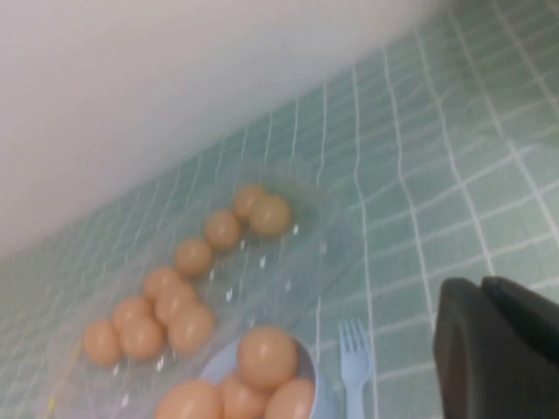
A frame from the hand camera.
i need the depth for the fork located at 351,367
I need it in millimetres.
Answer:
381 millimetres.
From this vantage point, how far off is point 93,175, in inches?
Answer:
35 inches.
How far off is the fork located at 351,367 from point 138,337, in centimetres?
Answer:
24 centimetres.
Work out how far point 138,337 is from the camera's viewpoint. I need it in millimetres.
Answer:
523 millimetres.
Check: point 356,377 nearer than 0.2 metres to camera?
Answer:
No.
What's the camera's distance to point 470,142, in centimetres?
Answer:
46 centimetres.
